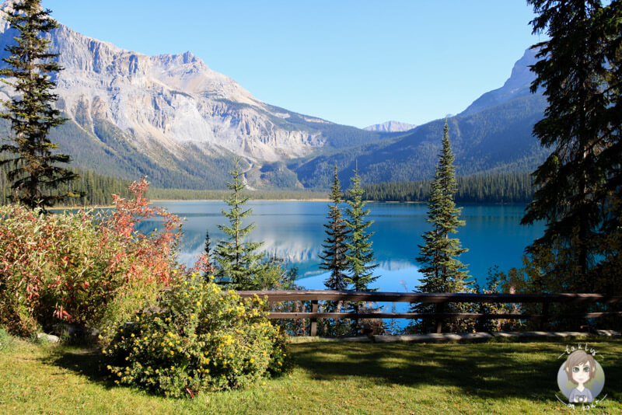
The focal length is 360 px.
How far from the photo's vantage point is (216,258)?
75.0 ft

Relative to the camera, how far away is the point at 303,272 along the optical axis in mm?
46000

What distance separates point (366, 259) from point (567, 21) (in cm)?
1893

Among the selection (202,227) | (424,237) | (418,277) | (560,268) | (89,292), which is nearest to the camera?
(89,292)

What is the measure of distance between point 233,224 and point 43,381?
17.8 m

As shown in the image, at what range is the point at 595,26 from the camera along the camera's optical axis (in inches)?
384

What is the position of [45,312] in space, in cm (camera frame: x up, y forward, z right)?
(-211, 734, -536)

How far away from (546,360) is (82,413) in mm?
7182

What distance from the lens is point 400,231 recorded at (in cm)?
7125

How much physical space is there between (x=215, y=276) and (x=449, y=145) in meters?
19.7

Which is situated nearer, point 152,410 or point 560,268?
point 152,410

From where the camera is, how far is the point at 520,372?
5914 mm

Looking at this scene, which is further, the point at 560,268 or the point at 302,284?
the point at 302,284

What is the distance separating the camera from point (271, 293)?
25.9 ft

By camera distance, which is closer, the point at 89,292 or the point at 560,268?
the point at 89,292

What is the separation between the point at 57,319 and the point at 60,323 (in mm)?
260

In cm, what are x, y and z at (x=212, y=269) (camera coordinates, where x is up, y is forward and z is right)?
(-392, 2303, -624)

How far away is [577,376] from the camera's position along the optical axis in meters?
5.02

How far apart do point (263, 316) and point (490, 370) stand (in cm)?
391

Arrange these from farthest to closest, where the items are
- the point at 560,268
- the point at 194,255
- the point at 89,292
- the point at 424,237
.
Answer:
the point at 194,255, the point at 424,237, the point at 560,268, the point at 89,292

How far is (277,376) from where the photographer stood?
571cm

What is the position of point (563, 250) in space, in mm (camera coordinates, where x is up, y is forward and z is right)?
(-1343, 11305, 7853)

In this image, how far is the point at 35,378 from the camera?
5.01 m
